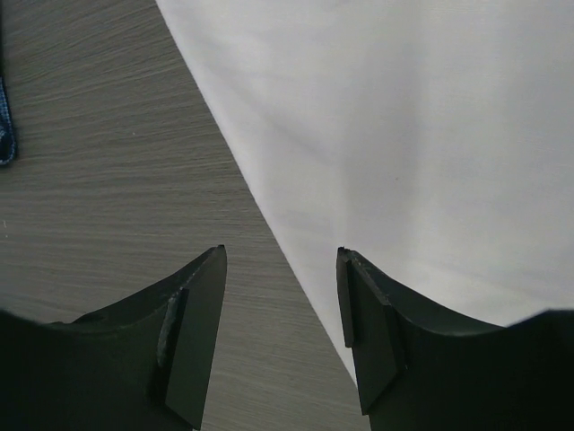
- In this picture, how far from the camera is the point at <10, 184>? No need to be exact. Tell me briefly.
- 47 cm, roughly.
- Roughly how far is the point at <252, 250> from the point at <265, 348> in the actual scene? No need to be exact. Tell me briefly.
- Around 9 cm.
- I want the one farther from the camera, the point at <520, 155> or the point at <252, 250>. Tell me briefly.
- The point at <252, 250>, by depth.
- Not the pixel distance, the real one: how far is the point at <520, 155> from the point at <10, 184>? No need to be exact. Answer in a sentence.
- They're about 58 cm apart.
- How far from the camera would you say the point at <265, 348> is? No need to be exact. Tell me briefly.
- Depth: 31 cm.
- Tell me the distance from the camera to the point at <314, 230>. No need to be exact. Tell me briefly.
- 27 cm or so.
